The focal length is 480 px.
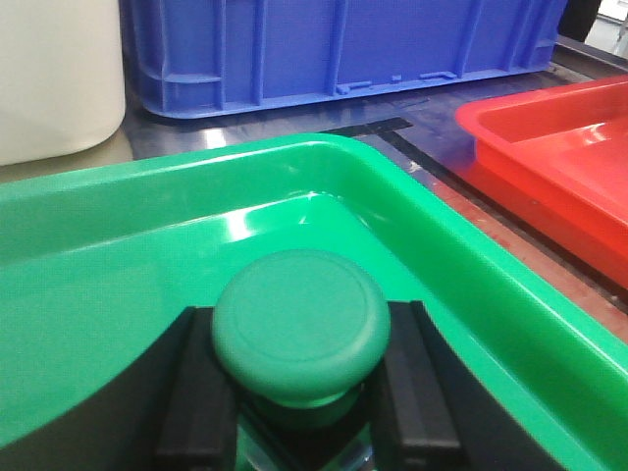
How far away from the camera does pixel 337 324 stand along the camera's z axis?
96mm

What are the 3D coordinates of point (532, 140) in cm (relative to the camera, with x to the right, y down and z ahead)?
(17.5, -5.8, 37.2)

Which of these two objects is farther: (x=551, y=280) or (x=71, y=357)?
(x=551, y=280)

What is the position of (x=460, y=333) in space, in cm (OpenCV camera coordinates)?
(6.8, 5.1, 20.9)

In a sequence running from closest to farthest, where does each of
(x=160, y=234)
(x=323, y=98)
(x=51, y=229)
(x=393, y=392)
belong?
(x=393, y=392)
(x=51, y=229)
(x=160, y=234)
(x=323, y=98)

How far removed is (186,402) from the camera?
3.41 inches

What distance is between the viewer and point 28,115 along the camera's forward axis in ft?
0.864

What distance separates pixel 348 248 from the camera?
24.8 cm

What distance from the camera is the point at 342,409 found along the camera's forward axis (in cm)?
10.1

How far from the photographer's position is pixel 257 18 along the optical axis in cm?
32.5

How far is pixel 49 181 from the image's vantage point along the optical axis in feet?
0.728

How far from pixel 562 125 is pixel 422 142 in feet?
0.401

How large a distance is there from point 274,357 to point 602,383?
0.448 ft

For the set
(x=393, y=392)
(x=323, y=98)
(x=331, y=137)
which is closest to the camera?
(x=393, y=392)

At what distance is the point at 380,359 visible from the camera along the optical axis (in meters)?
0.095

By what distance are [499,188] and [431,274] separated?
0.111 m

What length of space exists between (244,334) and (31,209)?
164mm

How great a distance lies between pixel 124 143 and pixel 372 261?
0.592 feet

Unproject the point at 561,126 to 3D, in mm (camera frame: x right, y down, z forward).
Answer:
(205, -72, 387)

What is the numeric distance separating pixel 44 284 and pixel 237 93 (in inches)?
7.62

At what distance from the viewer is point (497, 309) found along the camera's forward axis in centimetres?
20.0

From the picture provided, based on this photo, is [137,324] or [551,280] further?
[551,280]

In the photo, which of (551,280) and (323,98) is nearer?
(551,280)
